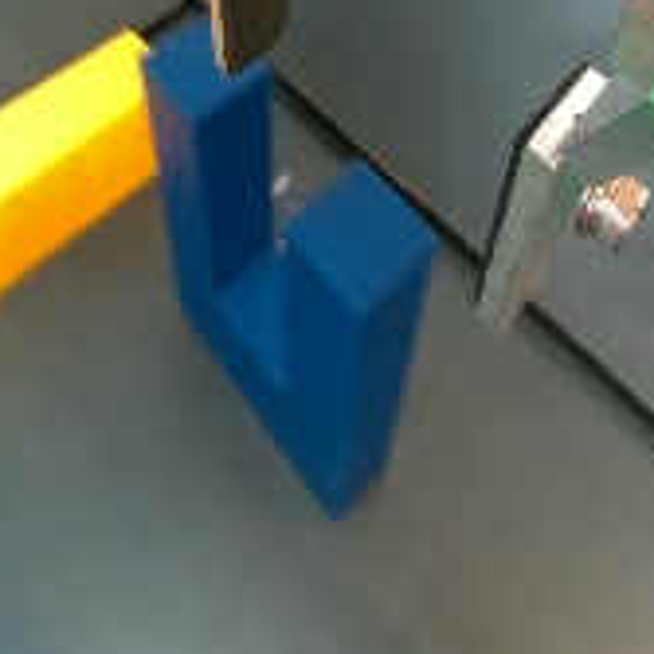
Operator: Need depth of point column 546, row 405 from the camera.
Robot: 25.9 centimetres
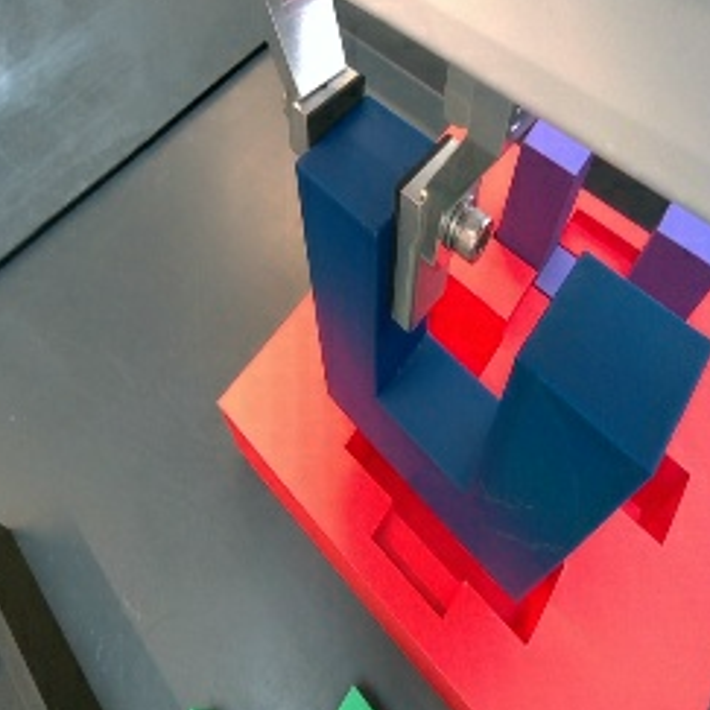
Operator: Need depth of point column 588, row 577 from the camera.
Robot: 20.3 centimetres
